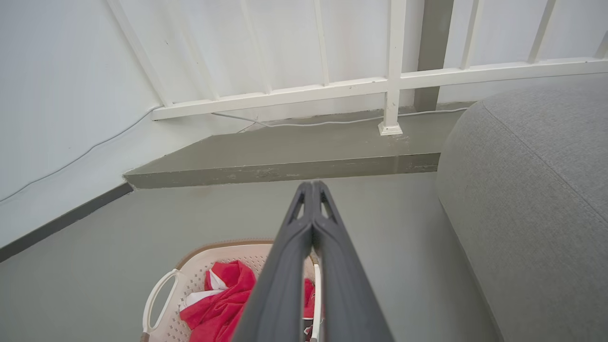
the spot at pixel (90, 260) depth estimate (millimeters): 667
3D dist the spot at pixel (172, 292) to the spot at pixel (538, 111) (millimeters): 645
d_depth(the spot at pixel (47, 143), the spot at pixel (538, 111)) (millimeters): 394
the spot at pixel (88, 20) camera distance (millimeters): 638
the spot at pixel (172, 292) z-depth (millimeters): 416
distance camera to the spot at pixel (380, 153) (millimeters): 708
